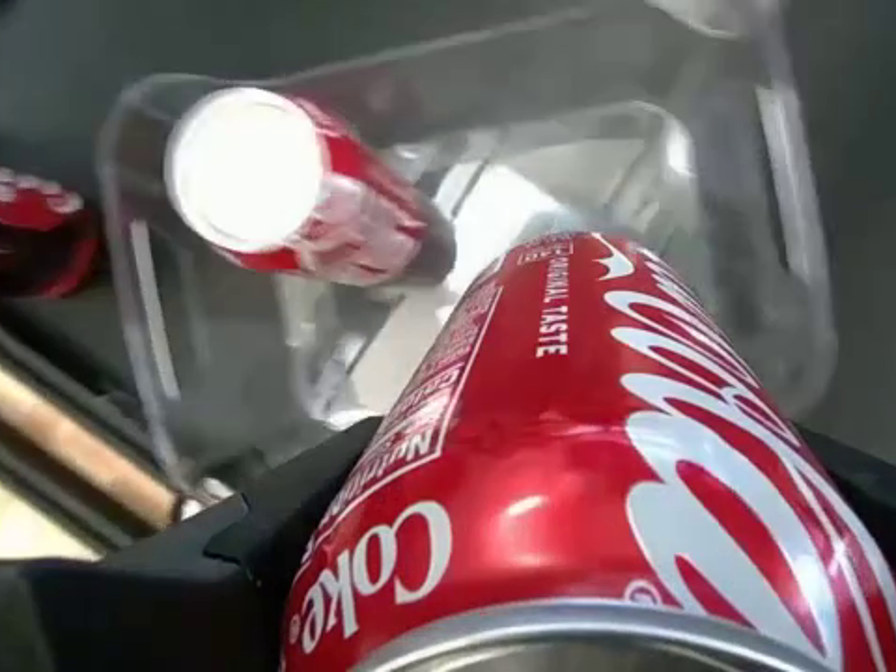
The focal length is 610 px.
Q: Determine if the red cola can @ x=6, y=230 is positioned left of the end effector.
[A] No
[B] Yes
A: [B]
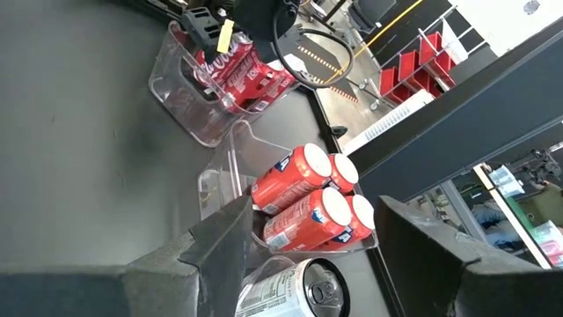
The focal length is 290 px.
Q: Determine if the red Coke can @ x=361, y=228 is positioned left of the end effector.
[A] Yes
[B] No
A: [B]
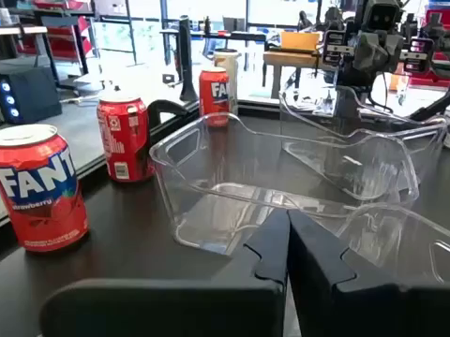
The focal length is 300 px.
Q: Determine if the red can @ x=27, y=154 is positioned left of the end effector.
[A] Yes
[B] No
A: [A]
